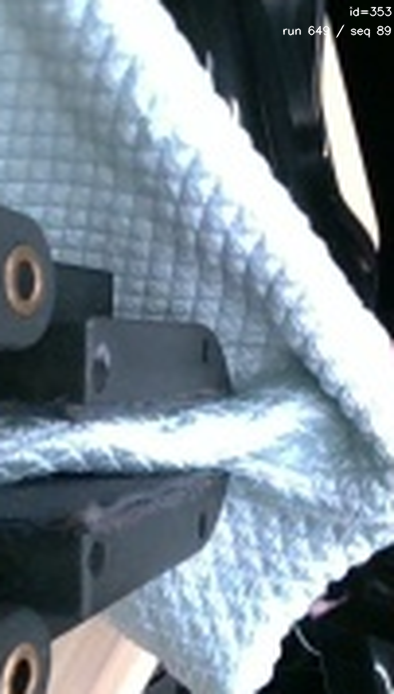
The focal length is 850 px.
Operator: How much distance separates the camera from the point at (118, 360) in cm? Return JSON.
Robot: {"answer_cm": 8.0}
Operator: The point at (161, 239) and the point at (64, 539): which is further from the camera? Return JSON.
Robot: {"answer": "point at (161, 239)"}
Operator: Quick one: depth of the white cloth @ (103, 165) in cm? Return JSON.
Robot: {"answer_cm": 10.6}
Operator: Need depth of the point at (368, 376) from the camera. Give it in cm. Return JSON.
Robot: {"answer_cm": 10.3}
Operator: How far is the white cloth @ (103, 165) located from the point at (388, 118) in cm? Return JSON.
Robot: {"answer_cm": 119.3}
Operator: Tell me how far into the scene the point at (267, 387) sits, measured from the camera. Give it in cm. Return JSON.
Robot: {"answer_cm": 11.3}
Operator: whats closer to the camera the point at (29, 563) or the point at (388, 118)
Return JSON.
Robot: {"answer": "point at (29, 563)"}
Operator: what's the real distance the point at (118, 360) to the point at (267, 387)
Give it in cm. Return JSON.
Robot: {"answer_cm": 3.7}
